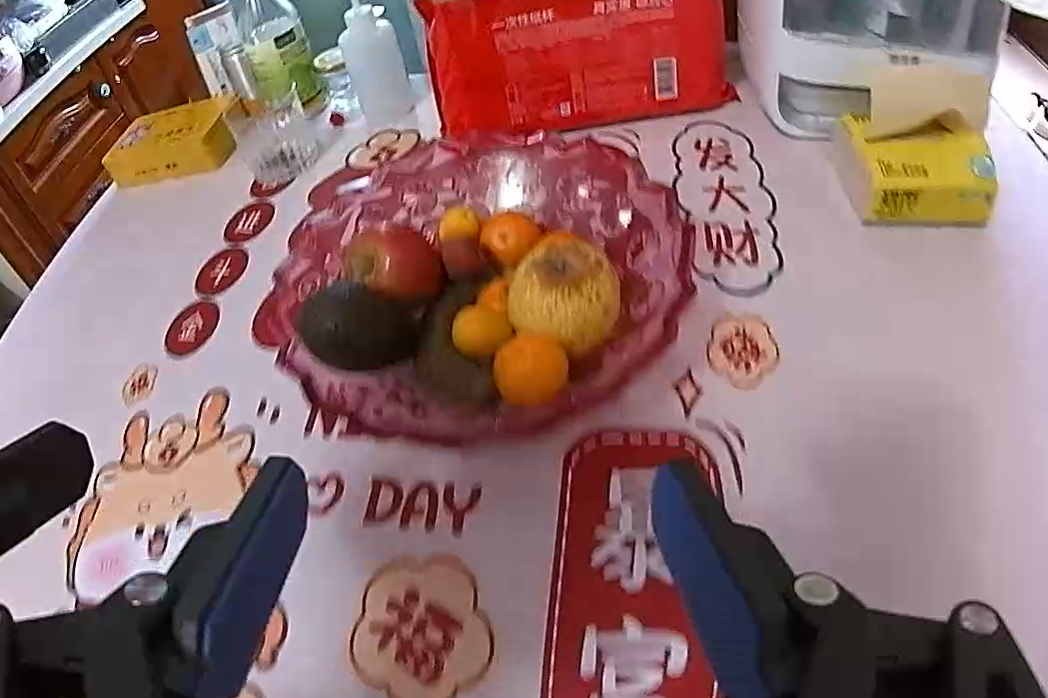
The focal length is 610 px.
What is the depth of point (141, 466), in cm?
39.7
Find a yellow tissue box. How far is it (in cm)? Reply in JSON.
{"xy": [190, 138], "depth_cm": 63.3}
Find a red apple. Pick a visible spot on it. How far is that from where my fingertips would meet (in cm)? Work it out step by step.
Where the fingertips would meet: at (483, 472), depth: about 12.9 cm
Red apple: at (390, 260), depth: about 38.2 cm
Forward = object depth - fingertip depth = 38.2 - 12.9 = 25.3 cm
Right of the fingertips: about -5.7 cm
Down from the fingertips: about -6.5 cm
Total distance = sqrt(forward^2 + right^2 + down^2) = sqrt(25.3^2 + (-5.7)^2 + (-6.5)^2) = 26.7 cm
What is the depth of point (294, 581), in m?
0.32
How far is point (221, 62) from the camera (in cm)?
70.1
